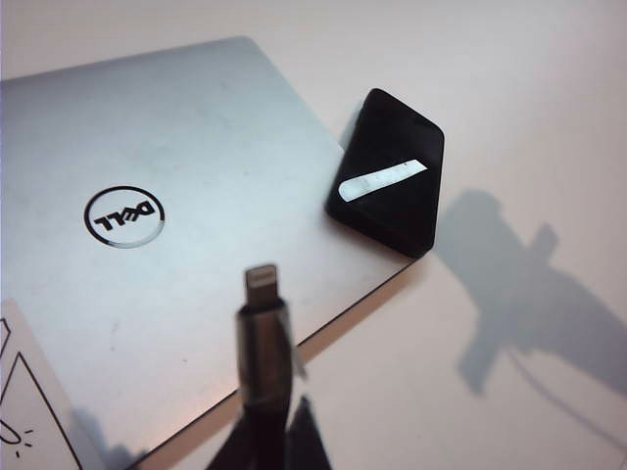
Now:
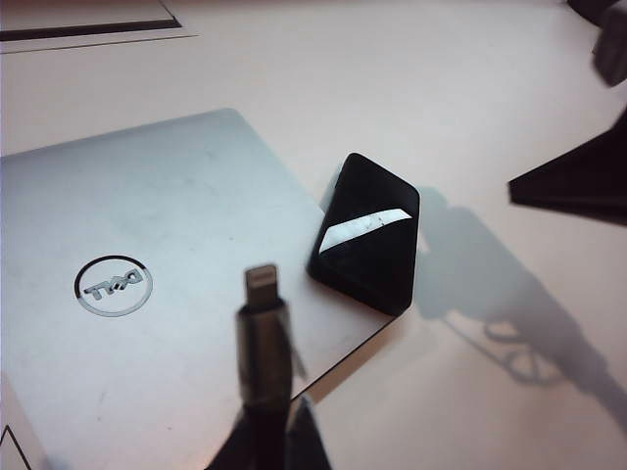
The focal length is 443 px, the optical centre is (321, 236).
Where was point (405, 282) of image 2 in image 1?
[427, 223]
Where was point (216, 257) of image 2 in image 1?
[230, 191]
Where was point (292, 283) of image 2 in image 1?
[309, 220]
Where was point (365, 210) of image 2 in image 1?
[387, 149]
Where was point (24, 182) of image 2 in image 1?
[28, 108]
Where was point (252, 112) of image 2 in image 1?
[267, 43]
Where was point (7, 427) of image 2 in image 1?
[19, 353]
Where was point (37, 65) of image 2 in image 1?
out of view
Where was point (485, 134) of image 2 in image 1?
[516, 74]
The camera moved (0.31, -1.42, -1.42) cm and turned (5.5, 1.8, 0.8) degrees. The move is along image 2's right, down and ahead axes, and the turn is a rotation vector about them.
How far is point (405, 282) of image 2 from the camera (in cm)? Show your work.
Match in image 1: (427, 223)
Lens distortion: small
With the camera's turn undone = (427, 223) rotated by (-5.5, -1.8, -0.8) degrees = (413, 264)
Parallax in y = 264 - 282 = -18 px
Pixels from centre = 264 - 236 = 28 px
Depth = (focal length * move down - pixels from centre * move ahead) / parallax = (443 * (-1.42) - 28 * (-1.42)) / (-18) = (-629.06 - (-39.76)) / (-18) = -589.3 / (-18) = 32.7 cm
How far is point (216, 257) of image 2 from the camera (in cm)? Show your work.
Match in image 1: (230, 191)
Lens distortion: small
With the camera's turn undone = (230, 191) rotated by (-5.5, -1.8, -0.8) degrees = (216, 235)
Parallax in y = 235 - 257 = -22 px
Pixels from centre = 235 - 236 = -1 px
Depth = (focal length * move down - pixels from centre * move ahead) / parallax = (443 * (-1.42) - (-1) * (-1.42)) / (-22) = (-629.06 - 1.42) / (-22) = -630.48 / (-22) = 28.7 cm
